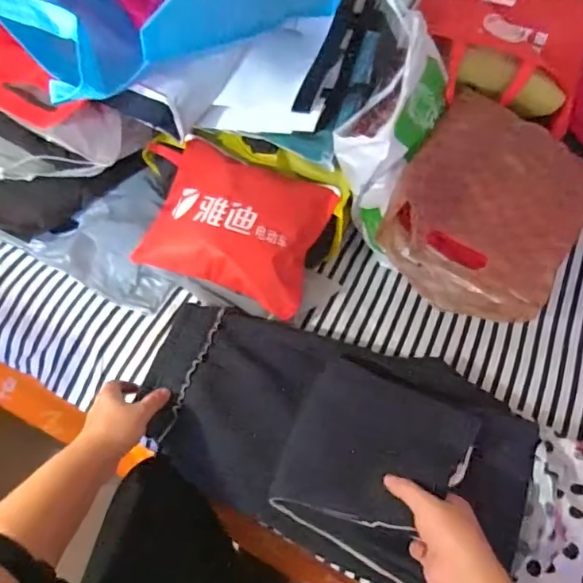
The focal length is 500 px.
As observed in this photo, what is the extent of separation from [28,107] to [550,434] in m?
0.776

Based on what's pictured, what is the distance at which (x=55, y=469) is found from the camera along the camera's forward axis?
17.16 inches

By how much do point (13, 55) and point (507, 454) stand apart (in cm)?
76.1

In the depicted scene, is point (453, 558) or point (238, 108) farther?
point (238, 108)

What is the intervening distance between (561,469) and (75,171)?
0.714 metres

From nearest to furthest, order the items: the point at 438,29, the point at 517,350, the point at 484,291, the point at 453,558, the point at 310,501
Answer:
the point at 453,558 → the point at 310,501 → the point at 484,291 → the point at 517,350 → the point at 438,29

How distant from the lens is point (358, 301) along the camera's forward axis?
752 millimetres

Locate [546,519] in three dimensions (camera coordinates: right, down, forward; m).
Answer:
(0.280, 0.252, 0.548)

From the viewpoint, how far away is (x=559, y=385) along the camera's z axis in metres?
0.689

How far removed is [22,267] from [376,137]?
0.530 metres

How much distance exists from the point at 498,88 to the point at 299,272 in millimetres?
449

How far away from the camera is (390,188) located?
68.1 centimetres

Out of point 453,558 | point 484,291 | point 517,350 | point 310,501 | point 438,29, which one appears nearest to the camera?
point 453,558

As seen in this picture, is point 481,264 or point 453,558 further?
point 481,264

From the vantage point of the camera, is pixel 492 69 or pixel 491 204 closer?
pixel 491 204

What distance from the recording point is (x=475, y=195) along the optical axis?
672mm

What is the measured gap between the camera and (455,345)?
71.5cm

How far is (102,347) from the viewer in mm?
667

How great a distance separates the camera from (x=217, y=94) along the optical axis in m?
0.670

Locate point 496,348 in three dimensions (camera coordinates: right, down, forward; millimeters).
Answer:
(291, 83, 720)

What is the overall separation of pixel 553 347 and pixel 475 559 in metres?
0.395

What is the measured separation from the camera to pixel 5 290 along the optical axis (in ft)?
2.285

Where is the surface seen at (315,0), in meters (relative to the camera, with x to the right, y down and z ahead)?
(0.028, -0.347, 0.613)
